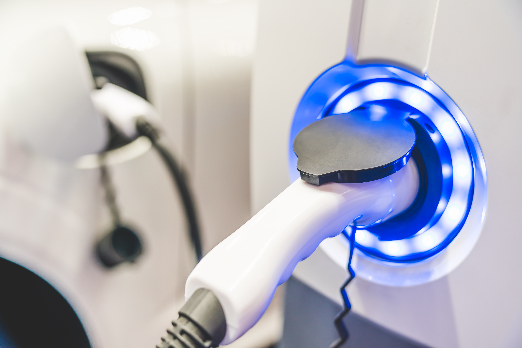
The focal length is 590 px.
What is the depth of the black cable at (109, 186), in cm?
100.0
